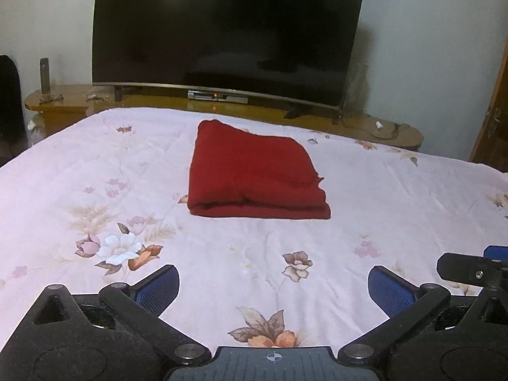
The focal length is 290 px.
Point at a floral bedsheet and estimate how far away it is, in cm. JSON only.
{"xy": [89, 209], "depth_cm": 37.8}
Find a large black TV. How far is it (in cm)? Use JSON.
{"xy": [224, 16], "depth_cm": 97.6}
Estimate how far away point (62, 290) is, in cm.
7.6
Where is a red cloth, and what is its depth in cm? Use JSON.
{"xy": [241, 174], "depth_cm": 51.2}
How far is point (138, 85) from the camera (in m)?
1.14
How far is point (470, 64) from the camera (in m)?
1.21
